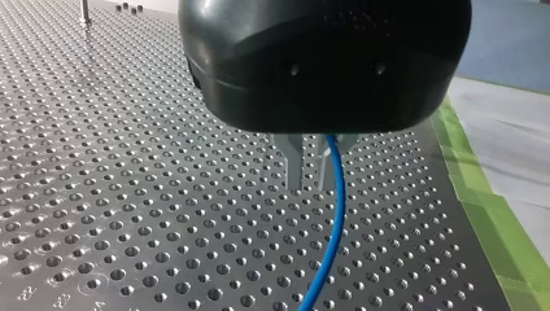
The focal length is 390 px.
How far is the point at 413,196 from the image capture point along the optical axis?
1.197ft

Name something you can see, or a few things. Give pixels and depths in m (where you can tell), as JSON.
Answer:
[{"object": "table", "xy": [130, 195], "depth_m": 0.301}, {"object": "blue cable", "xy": [340, 209]}]

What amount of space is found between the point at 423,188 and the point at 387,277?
13.6cm

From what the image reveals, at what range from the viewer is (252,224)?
0.300 metres

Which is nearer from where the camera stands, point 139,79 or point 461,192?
point 461,192

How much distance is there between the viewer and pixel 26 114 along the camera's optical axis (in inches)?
14.78

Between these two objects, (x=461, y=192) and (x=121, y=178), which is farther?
(x=461, y=192)

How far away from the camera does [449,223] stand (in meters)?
0.337

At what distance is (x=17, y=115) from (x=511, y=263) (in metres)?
0.448

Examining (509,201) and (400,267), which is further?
(509,201)

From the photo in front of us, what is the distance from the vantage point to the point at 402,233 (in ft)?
1.032

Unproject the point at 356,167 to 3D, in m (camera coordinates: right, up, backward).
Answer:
(0.076, 0.000, -0.391)

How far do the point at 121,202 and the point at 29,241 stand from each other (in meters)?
0.063

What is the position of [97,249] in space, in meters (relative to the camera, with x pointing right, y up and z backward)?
(-0.117, -0.053, -0.255)

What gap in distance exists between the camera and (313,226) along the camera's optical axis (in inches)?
12.12

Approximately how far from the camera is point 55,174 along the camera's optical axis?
30.8cm

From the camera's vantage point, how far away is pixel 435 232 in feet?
1.062

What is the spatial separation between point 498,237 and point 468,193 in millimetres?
63
